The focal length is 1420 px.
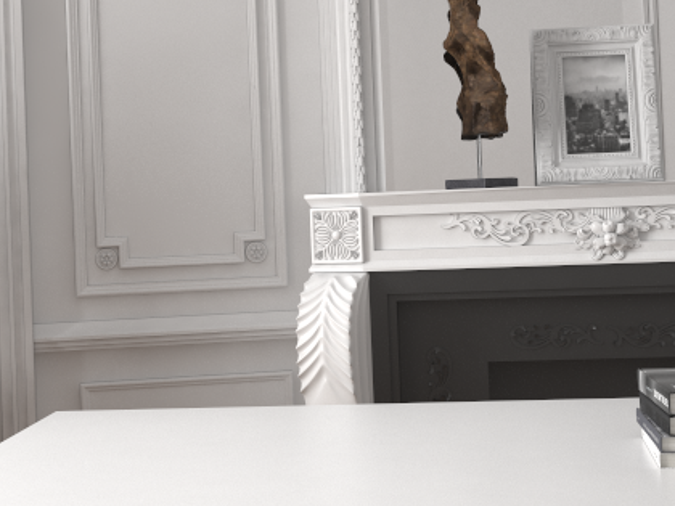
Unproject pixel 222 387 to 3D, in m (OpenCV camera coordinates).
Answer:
(-0.32, 0.38, 3.99)

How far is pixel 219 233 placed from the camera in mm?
3984

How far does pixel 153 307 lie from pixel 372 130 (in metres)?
0.78

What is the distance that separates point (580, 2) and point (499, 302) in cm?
88

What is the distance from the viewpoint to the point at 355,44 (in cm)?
392

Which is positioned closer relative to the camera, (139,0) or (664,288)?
(664,288)

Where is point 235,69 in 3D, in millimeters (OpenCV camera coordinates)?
(-288, -517, 3976)

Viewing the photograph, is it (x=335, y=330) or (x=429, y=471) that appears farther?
(x=335, y=330)

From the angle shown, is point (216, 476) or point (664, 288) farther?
point (664, 288)

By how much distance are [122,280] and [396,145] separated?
85 cm

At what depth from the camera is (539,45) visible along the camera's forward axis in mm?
3901

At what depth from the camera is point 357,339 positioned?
11.6ft

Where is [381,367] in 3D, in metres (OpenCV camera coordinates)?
(0.11, 0.29, 3.62)

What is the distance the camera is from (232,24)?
3968mm

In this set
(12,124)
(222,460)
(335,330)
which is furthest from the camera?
(12,124)

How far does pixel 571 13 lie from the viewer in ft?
12.8

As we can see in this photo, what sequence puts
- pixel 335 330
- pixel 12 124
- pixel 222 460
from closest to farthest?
pixel 222 460 → pixel 335 330 → pixel 12 124

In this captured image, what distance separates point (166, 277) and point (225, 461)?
6.08 feet

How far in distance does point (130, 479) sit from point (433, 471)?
16.9 inches

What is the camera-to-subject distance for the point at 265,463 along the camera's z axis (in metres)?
2.12

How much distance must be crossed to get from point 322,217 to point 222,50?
65 cm

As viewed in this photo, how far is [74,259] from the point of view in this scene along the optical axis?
3.91m

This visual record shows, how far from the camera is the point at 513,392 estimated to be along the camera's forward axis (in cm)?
397
